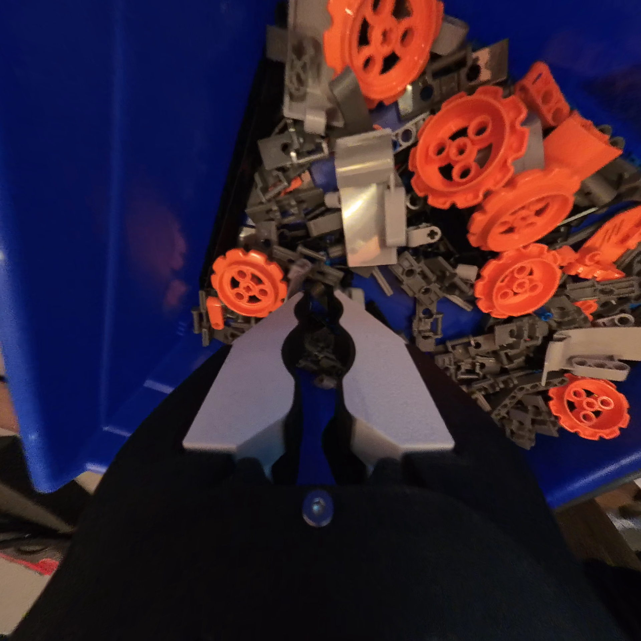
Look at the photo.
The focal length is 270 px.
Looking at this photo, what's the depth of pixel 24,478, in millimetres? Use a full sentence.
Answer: The distance between the lens and pixel 24,478 is 204 millimetres.
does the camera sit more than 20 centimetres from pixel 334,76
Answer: nope
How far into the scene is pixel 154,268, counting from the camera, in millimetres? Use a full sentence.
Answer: The camera is separated from pixel 154,268 by 99 millimetres.
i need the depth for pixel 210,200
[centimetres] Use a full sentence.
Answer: The distance between the lens and pixel 210,200 is 11.6 centimetres.
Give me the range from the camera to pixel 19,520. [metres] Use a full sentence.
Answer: Pixel 19,520 has a depth from the camera of 0.225 metres.
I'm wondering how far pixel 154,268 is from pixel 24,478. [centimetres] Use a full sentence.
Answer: As the crow flies, pixel 24,478 to pixel 154,268 is 24.0 centimetres.
